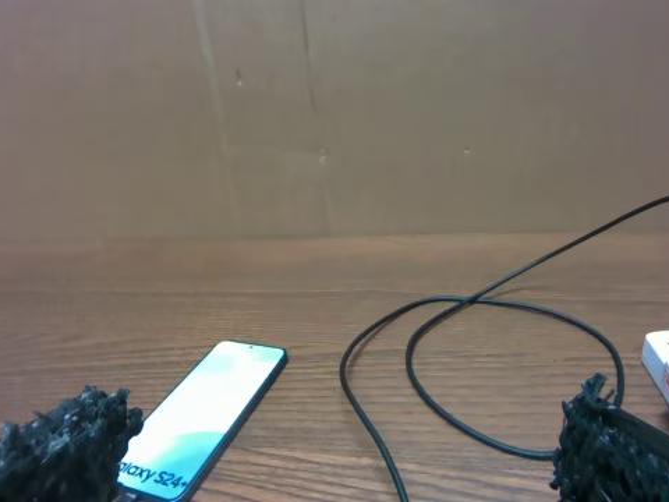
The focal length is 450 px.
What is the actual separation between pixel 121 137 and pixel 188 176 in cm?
11.4

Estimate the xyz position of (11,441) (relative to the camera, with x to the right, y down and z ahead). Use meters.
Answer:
(-0.048, 0.028, 0.068)

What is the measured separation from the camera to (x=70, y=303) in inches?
22.50

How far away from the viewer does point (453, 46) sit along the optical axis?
52.6 cm

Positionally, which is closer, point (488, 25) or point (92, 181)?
point (488, 25)

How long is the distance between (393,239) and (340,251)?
0.078m

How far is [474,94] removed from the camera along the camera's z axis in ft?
1.782

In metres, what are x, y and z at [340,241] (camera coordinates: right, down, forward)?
(0.010, -0.013, 0.642)

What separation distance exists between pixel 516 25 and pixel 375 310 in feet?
1.174

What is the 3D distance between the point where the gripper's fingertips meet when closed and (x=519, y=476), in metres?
0.243

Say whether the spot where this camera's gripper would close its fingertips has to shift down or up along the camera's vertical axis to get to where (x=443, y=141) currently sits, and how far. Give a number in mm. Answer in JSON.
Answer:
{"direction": "up", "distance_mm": 175}

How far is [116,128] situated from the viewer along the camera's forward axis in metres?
0.676

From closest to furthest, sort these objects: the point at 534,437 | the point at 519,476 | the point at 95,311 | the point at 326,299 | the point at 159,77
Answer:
1. the point at 519,476
2. the point at 534,437
3. the point at 326,299
4. the point at 95,311
5. the point at 159,77

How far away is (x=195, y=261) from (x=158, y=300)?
102 millimetres

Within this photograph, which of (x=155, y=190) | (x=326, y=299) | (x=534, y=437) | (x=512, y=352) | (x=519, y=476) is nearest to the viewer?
(x=519, y=476)

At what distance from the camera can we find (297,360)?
16.31 inches

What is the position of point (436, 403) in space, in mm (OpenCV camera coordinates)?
(79, 117, 345)

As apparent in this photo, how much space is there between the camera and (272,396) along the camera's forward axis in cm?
37.5

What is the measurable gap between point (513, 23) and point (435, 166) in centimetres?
18.6

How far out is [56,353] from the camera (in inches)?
18.54

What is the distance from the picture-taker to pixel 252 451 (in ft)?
1.071

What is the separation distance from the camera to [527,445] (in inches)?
11.80

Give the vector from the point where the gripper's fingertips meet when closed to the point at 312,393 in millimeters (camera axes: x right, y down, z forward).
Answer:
(-20, 83, 277)

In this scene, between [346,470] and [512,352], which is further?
[512,352]

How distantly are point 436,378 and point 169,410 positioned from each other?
217 mm

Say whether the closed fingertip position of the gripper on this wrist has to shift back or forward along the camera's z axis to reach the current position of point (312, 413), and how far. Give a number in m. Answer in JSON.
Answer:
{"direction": "forward", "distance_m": 0.258}

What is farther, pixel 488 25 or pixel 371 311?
pixel 488 25
